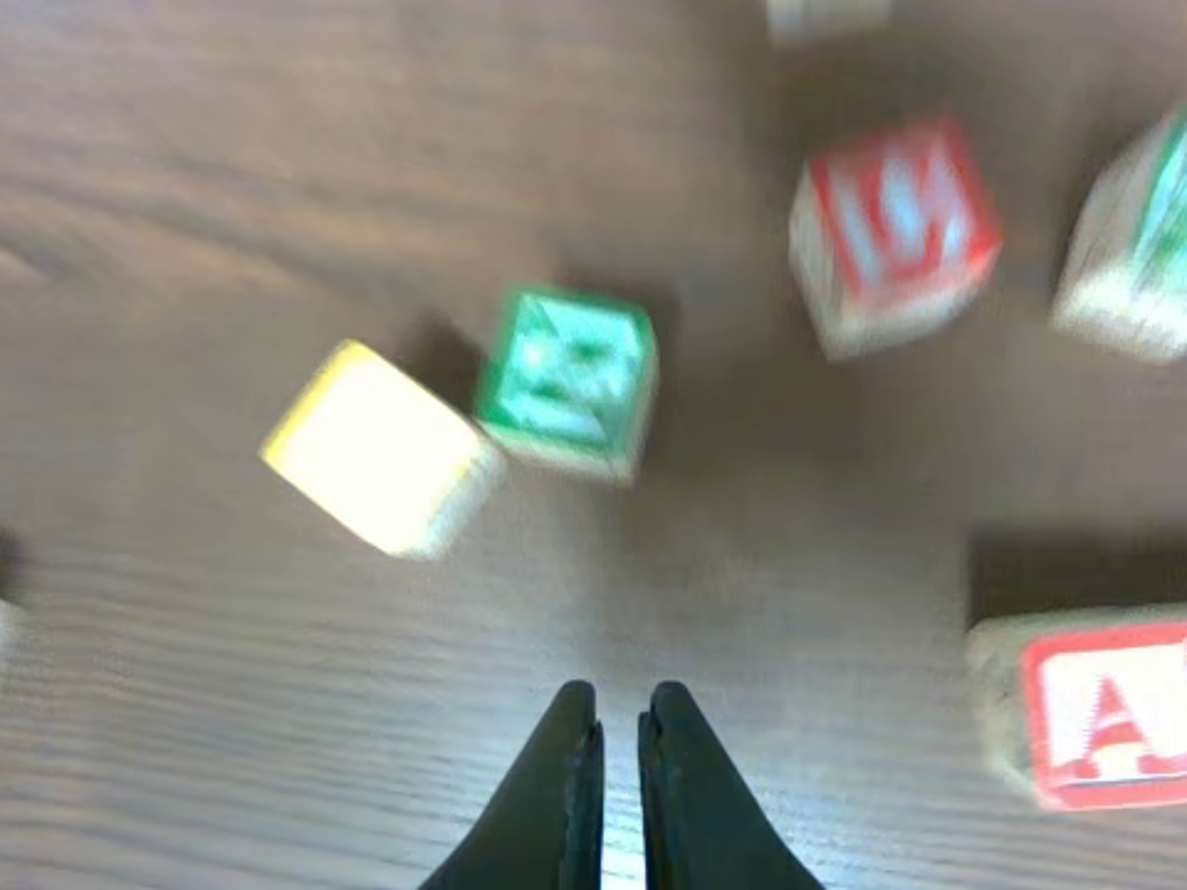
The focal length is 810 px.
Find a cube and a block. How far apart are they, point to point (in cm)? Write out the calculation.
Cube: pixel (891, 218), depth ≈ 15.6 cm
Block: pixel (374, 446), depth ≈ 15.8 cm
Offset in the image plane ≈ 11.0 cm
Depth offset = 15.8 - 15.6 = 0.2 cm
Total distance = √(offset in the image plane² + depth offset²) = √(11.0² + 0.2²) = 11.0 cm
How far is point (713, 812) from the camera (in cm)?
6.7
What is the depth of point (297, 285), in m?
0.197
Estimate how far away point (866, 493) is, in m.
0.179
